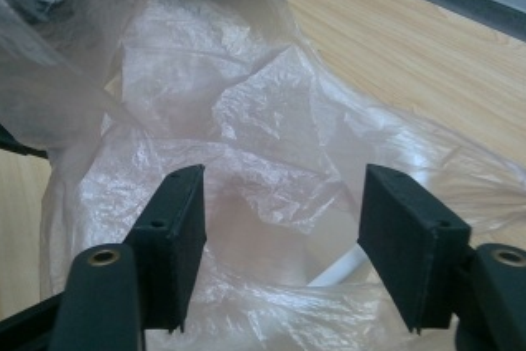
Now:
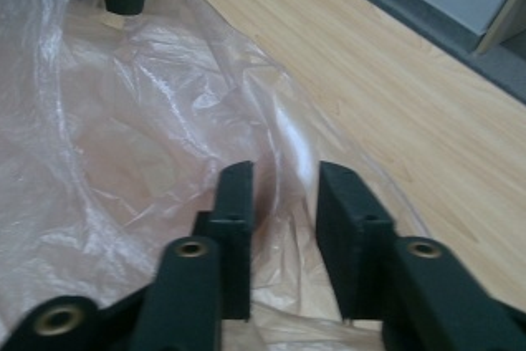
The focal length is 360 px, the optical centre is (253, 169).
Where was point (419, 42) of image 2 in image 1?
[494, 35]
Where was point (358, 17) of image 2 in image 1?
[422, 19]
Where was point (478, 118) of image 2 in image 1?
out of view
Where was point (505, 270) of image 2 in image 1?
out of view
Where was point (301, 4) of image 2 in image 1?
[360, 14]
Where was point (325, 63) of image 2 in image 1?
[393, 69]
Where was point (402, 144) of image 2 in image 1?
[491, 143]
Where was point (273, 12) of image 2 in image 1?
[333, 26]
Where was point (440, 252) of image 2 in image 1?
on the gripper
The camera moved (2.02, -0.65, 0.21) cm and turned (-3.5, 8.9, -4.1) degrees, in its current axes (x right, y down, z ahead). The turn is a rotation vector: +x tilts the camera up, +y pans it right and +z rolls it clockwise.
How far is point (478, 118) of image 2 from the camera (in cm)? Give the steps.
Match in image 1: out of view, so can't triangulate
Depth by eye ≈ 37.9 cm
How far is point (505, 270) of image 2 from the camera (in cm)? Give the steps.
Match in image 1: out of view, so can't triangulate
Depth by eye ≈ 28.4 cm
